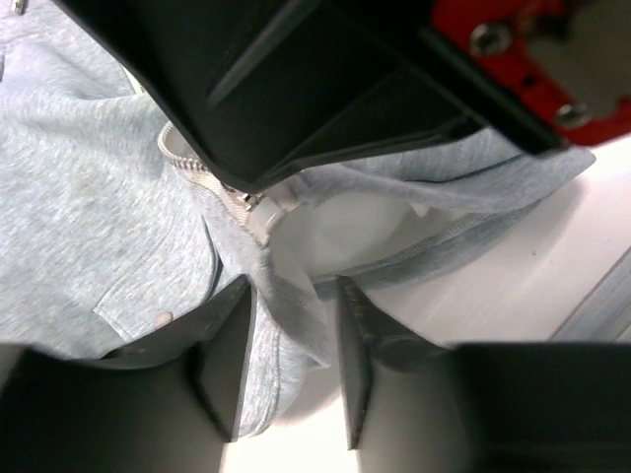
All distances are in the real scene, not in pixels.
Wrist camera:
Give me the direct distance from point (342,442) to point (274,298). 17.9 cm or so.
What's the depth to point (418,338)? Its depth is about 8.6 cm.
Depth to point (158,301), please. About 29.9 cm.
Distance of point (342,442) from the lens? About 27.4 cm from the camera.
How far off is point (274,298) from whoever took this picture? The depth is 15.0 cm.
